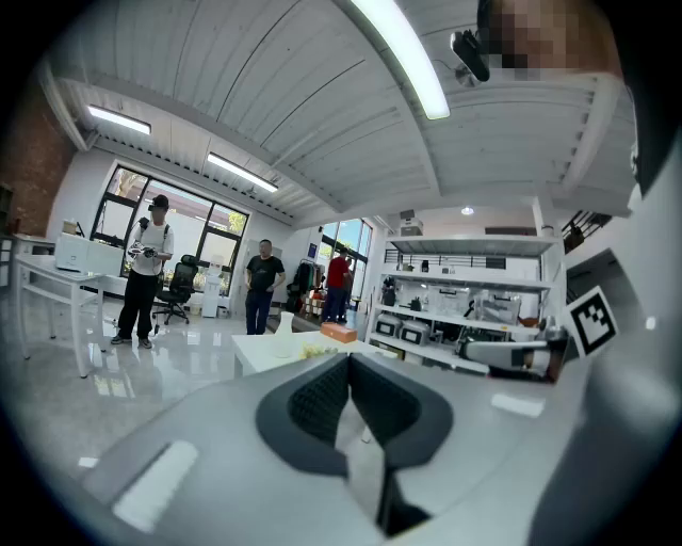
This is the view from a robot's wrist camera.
> Between the spot at (477,189) and the vase located at (286,322), which is further from where the shot was taken?
The more distant is the spot at (477,189).
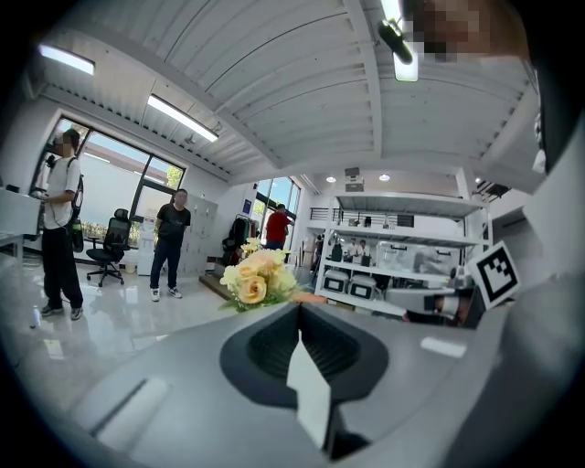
> Between the spot at (283,163) and the spot at (343,166), which is further from where the shot was taken?
The more distant is the spot at (283,163).
